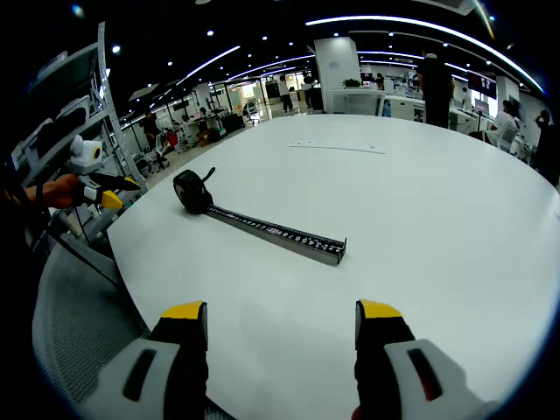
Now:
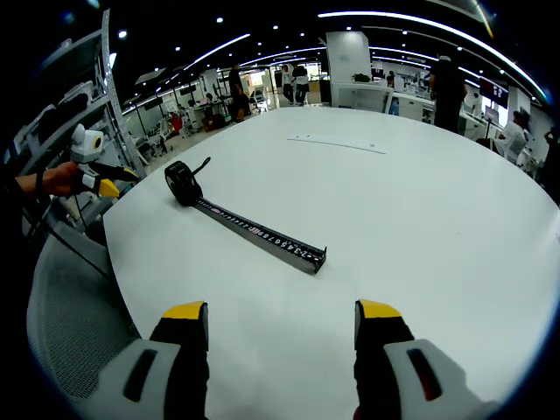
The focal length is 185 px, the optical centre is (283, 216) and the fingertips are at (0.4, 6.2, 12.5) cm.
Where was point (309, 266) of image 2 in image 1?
[332, 258]
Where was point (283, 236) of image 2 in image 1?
[302, 233]
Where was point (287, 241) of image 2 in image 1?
[307, 238]
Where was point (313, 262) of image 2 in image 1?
[336, 254]
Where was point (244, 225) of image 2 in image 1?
[261, 226]
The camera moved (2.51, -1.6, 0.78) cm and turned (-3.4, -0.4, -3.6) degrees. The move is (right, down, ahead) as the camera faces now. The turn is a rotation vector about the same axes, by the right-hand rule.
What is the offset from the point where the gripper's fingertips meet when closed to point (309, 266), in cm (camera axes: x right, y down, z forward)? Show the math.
Same point in image 1: (332, 258)
Lens distortion: too large to triangulate
Estimated depth: about 20.9 cm
Right of the camera: about 3.1 cm
Down from the camera: about 5.8 cm
Offset = (right, down, depth) - fingertips = (3.1, 5.8, 20.9) - (0.4, 6.2, 12.5) = (2.7, -0.4, 8.4) cm
Is that point where the fingertips would close? no
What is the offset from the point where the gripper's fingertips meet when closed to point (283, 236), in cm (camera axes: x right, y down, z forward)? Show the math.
Same point in image 1: (302, 233)
Lens distortion: too large to triangulate
Estimated depth: about 23.0 cm
Right of the camera = (x - centre x) * depth / focal length = (283 - 283) * 23.0 / 185 = 0.0 cm
Down from the camera = (y - centre y) * depth / focal length = (236 - 216) * 23.0 / 185 = 2.5 cm
Offset = (right, down, depth) - fingertips = (0.0, 2.5, 23.0) - (0.4, 6.2, 12.5) = (-0.4, -3.7, 10.5) cm
Is that point where the fingertips would close? no
